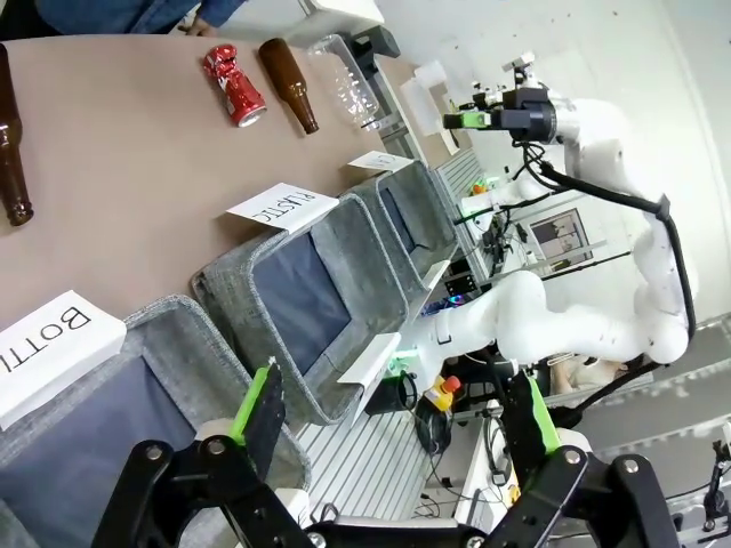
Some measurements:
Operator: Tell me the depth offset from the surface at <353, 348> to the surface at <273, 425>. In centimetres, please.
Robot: About -49.5cm.
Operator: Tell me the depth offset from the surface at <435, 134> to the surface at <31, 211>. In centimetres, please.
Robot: About -181.4cm.
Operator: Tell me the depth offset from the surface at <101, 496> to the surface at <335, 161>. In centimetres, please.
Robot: About 50.4cm.
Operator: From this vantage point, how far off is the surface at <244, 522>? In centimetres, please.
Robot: About 7.5cm.
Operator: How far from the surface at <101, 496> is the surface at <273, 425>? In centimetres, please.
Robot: About 30.8cm.
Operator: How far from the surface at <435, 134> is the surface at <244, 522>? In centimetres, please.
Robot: About 222.2cm.
